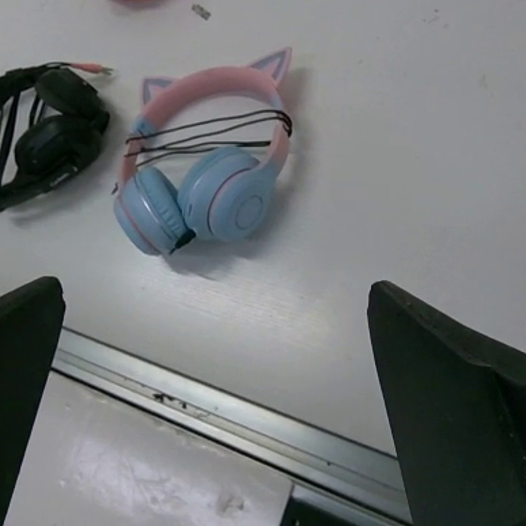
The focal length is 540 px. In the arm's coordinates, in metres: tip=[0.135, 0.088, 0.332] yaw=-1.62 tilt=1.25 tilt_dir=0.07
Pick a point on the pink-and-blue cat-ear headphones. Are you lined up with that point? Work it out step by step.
Pink-and-blue cat-ear headphones: pixel (219, 203)
Going straight down, the gripper lands at: (357, 377)
Offset right in the picture ≈ -0.095 m
Offset up in the picture ≈ 0.137 m
Picture right, in the arm's axes = (cos(yaw), sin(yaw)) = (cos(-1.62), sin(-1.62)) = (-0.049, -0.999)
Picture up, in the arm's axes = (-sin(yaw), cos(yaw)) = (0.999, -0.049)
Move = offset right × picture right + offset up × picture up = -0.095 × (-0.049, -0.999) + 0.137 × (0.999, -0.049) = (0.142, 0.088) m
New position = tip + move = (0.135, 0.088) + (0.142, 0.088) = (0.277, 0.176) m
Distance to move = √(0.142² + 0.088²) = 0.167 m
Lined up (within 0.02 m)? 0.167 ≥ 0.02, so no
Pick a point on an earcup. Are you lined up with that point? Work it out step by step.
Earcup: pixel (147, 209)
Going straight down, the gripper lands at: (357, 377)
Offset right in the picture ≈ -0.160 m
Offset up in the picture ≈ 0.138 m
Picture right, in the arm's axes = (cos(yaw), sin(yaw)) = (cos(-1.62), sin(-1.62)) = (-0.049, -0.999)
Picture up, in the arm's axes = (-sin(yaw), cos(yaw)) = (0.999, -0.049)
Move = offset right × picture right + offset up × picture up = -0.160 × (-0.049, -0.999) + 0.138 × (0.999, -0.049) = (0.146, 0.153) m
New position = tip + move = (0.135, 0.088) + (0.146, 0.153) = (0.281, 0.241) m
Distance to move = √(0.146² + 0.153²) = 0.211 m
Lined up (within 0.02 m)? 0.211 ≥ 0.02, so no
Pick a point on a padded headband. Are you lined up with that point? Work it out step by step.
Padded headband: pixel (226, 80)
Going straight down, the gripper lands at: (357, 377)
Offset right in the picture ≈ -0.110 m
Offset up in the picture ≈ 0.298 m
Picture right, in the arm's axes = (cos(yaw), sin(yaw)) = (cos(-1.62), sin(-1.62)) = (-0.049, -0.999)
Picture up, in the arm's axes = (-sin(yaw), cos(yaw)) = (0.999, -0.049)
Move = offset right × picture right + offset up × picture up = -0.110 × (-0.049, -0.999) + 0.298 × (0.999, -0.049) = (0.303, 0.095) m
New position = tip + move = (0.135, 0.088) + (0.303, 0.095) = (0.438, 0.183) m
Distance to move = √(0.303² + 0.095²) = 0.318 m
Lined up (within 0.02 m)? 0.318 ≥ 0.02, so no
